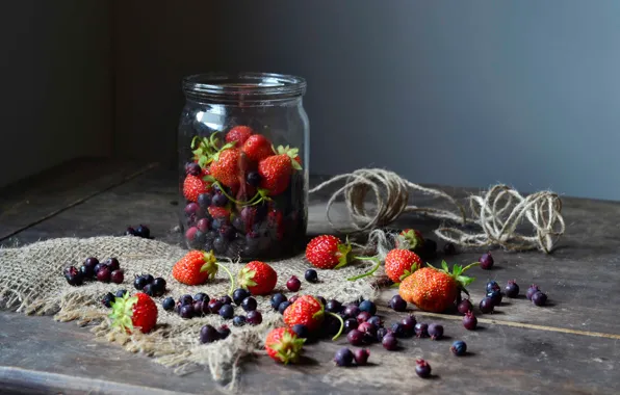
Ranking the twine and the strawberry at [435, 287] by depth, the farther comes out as the twine.
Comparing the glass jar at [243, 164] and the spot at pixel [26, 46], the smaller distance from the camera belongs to the glass jar at [243, 164].
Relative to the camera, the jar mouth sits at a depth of 95.0 cm.
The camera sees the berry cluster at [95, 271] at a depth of 89.9 cm.
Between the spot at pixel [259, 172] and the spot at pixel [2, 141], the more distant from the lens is the spot at pixel [2, 141].
